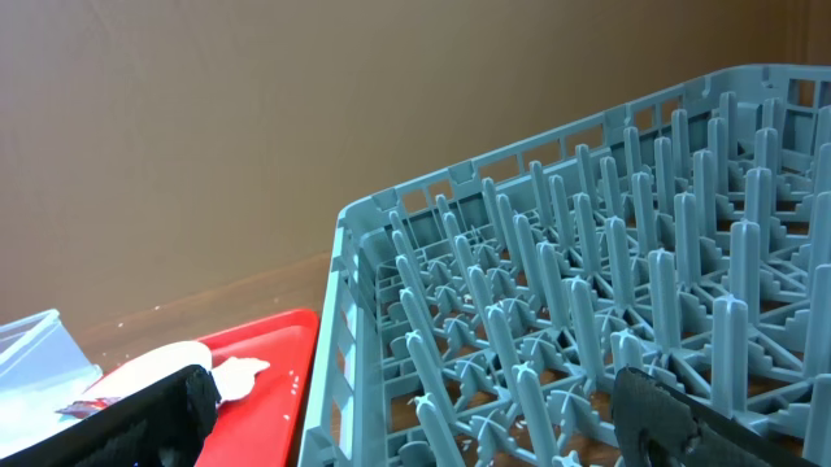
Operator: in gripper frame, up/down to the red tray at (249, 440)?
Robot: 23.4 centimeters down
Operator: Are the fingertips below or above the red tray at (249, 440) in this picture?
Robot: above
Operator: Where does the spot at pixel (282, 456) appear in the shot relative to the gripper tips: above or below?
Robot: below
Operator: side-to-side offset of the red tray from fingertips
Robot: 13.6 centimeters to the left
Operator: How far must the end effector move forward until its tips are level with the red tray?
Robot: 17.4 centimeters
